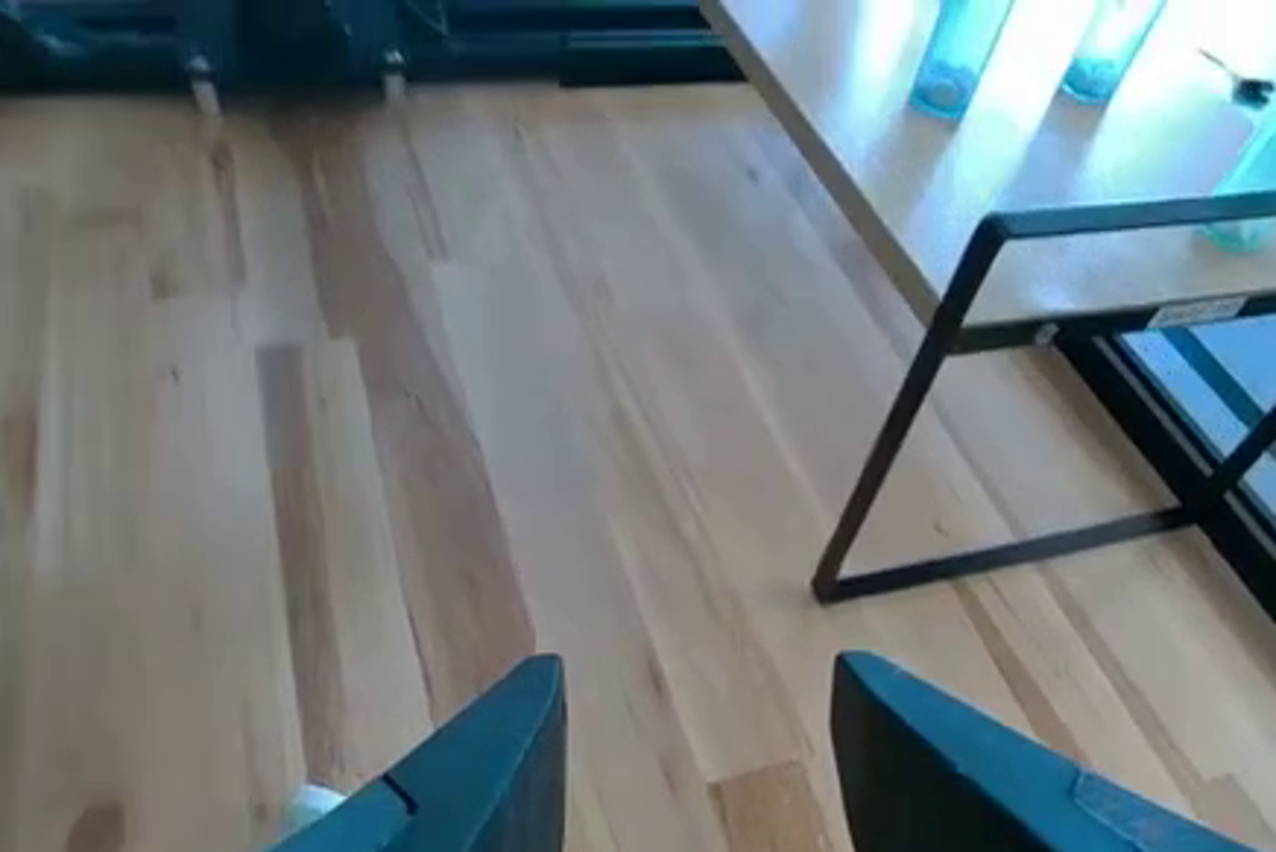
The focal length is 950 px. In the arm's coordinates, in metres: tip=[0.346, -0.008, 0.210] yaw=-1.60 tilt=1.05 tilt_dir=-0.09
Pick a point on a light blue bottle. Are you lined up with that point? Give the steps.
Light blue bottle: pixel (952, 89)
Spot straight below the gripper: below the image
Gap right in the image ≈ 0.114 m
Gap up in the image ≈ 0.284 m
Image right, in the arm's axes = (cos(yaw), sin(yaw)) = (cos(-1.60), sin(-1.60)) = (-0.029, -1.000)
Image up, in the arm's axes = (-sin(yaw), cos(yaw)) = (1.000, -0.029)
Move = gap right × image right + gap up × image up = 0.114 × (-0.029, -1.000) + 0.284 × (1.000, -0.029) = (0.281, -0.122) m
New position = tip + move = (0.346, -0.008) + (0.281, -0.122) = (0.627, -0.130) m
Distance to move = √(0.281² + (-0.122)²) = 0.306 m
Lined up (within 0.02 m)? 0.306 ≥ 0.02, so no
